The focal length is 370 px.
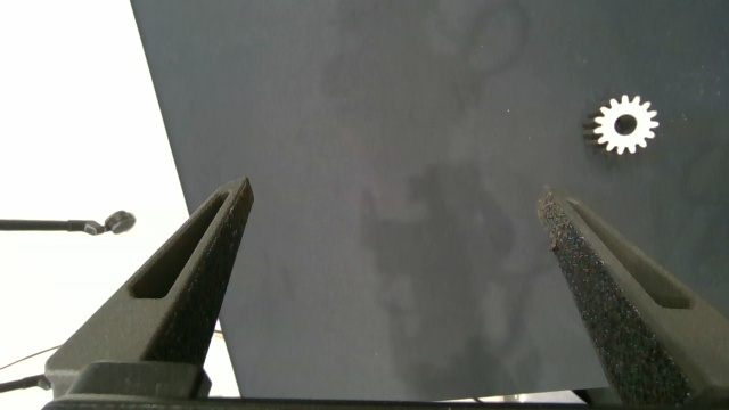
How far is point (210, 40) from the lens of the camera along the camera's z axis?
35.2cm

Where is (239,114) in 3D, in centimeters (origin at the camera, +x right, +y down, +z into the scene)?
(-12.0, -8.7, 35.6)

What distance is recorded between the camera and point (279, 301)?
376mm

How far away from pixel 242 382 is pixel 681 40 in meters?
0.503

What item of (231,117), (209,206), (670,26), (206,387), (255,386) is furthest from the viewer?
(255,386)

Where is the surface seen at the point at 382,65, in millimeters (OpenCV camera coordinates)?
(16, -122, 324)

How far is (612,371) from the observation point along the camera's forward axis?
8.6 centimetres

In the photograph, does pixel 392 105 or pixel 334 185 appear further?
pixel 334 185

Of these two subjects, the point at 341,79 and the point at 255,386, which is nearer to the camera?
the point at 341,79

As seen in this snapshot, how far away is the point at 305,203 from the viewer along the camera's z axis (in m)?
0.356

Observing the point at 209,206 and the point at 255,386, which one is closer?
the point at 209,206

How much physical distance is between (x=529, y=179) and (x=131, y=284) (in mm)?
302

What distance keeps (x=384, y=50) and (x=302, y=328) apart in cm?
27.8

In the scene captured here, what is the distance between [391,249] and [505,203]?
0.109 m

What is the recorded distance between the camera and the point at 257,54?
0.345m

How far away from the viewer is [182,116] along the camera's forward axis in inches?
14.50

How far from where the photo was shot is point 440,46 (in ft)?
1.022

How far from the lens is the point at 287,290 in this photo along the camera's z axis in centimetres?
37.3

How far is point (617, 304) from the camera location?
0.273ft

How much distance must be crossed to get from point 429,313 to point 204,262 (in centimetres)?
29.1

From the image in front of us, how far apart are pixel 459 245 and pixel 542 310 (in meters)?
0.092

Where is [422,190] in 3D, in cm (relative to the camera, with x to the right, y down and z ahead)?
(5.2, -1.2, 33.2)

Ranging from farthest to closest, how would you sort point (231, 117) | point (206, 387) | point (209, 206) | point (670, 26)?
point (231, 117), point (670, 26), point (209, 206), point (206, 387)
